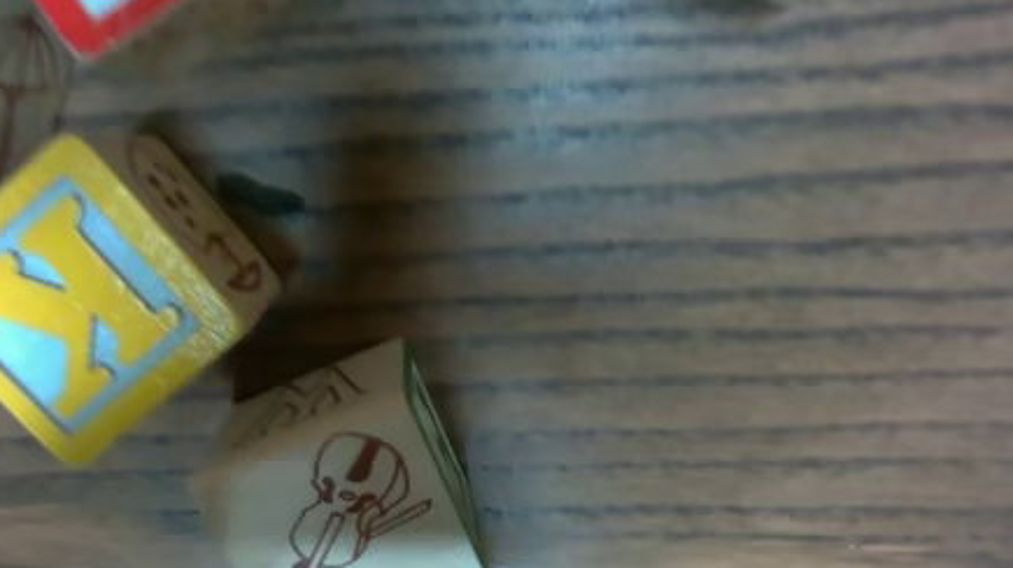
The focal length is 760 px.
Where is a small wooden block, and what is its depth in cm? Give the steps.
Pixel: (98, 285)
Opposite edges: (2, 189), (182, 384)
Size in the image = sqrt((182 - 2)**2 + (384 - 189)**2) = 265 px
Real size ~ 2.9 cm
Depth = focal length * real size / size in the image = 760 * 2.9 / 265 = 8.3 cm
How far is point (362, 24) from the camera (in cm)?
10.8
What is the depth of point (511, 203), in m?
0.12
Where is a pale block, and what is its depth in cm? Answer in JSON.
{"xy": [331, 487], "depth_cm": 9.6}
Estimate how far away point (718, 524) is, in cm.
13.2
